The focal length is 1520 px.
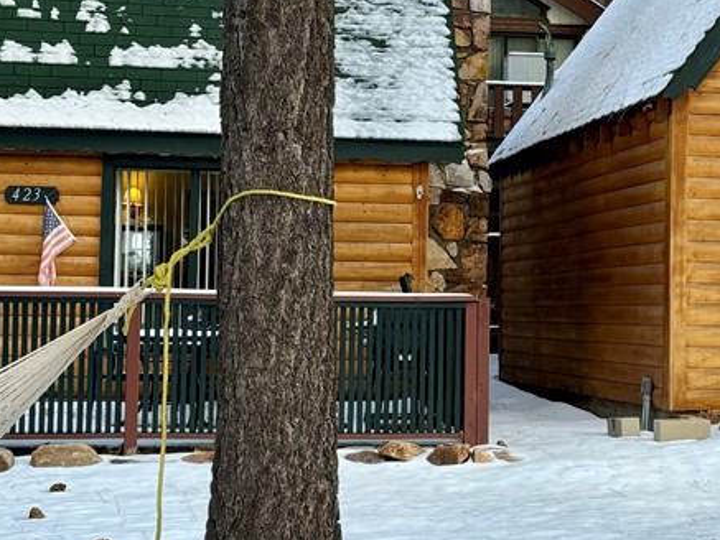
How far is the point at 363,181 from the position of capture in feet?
47.3

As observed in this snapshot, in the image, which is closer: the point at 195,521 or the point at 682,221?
the point at 195,521

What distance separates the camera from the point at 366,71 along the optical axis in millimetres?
14576

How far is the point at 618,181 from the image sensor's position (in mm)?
15092

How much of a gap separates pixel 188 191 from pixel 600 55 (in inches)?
221

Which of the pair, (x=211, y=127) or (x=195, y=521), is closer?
(x=195, y=521)

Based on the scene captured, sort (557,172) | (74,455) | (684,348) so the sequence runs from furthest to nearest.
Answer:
1. (557,172)
2. (684,348)
3. (74,455)

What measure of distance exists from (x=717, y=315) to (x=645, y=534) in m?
5.57

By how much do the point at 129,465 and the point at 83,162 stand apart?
164 inches

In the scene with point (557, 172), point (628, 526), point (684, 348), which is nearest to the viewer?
point (628, 526)

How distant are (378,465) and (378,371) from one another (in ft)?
2.84

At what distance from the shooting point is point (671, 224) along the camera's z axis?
13354 mm

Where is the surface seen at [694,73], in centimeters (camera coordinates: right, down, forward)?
(290, -170, 1296)

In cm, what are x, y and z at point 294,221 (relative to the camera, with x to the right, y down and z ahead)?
(-24, -18, 559)

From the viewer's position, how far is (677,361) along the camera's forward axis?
43.3ft

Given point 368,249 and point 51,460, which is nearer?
point 51,460

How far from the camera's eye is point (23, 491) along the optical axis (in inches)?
385

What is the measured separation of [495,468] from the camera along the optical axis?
35.2 feet

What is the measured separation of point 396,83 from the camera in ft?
47.6

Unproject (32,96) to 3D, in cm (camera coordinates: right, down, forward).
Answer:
(-297, -158, 1392)

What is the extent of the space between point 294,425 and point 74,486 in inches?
185

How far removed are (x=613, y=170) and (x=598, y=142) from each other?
1.98ft

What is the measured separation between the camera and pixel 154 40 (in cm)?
1458
